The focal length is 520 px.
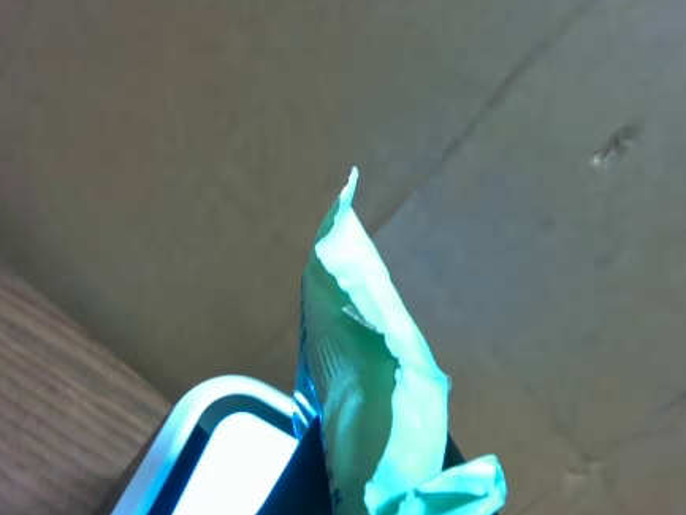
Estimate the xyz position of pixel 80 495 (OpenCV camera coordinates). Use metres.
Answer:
(-0.102, 0.093, 0.210)

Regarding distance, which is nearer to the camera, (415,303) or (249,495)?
(249,495)

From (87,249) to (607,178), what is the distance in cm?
24.5

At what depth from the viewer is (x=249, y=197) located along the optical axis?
0.238 meters

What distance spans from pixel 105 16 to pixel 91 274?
124 millimetres

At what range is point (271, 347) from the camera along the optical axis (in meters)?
0.256

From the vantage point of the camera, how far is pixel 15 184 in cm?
27.3

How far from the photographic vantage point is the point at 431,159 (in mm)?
208

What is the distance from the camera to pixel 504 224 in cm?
20.6

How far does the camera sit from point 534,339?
0.707 ft

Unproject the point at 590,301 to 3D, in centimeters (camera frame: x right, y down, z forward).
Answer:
(10.2, 1.8, 20.4)

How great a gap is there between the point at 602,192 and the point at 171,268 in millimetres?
198

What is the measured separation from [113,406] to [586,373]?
21.4 cm

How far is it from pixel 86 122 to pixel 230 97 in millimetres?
77

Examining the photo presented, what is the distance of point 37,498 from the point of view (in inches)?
7.88

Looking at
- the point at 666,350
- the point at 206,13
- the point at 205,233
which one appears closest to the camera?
the point at 666,350

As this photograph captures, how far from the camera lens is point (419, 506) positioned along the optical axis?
0.063 meters

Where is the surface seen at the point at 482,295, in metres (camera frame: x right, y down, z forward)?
(0.060, 0.016, 0.217)

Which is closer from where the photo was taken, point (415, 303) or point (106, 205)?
point (415, 303)

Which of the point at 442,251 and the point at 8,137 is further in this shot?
the point at 8,137

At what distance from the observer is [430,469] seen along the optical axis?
67 millimetres

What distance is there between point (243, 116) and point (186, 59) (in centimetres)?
3.5

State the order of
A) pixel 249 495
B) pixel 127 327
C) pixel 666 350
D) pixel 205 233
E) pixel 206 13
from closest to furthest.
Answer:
pixel 249 495 → pixel 666 350 → pixel 206 13 → pixel 205 233 → pixel 127 327
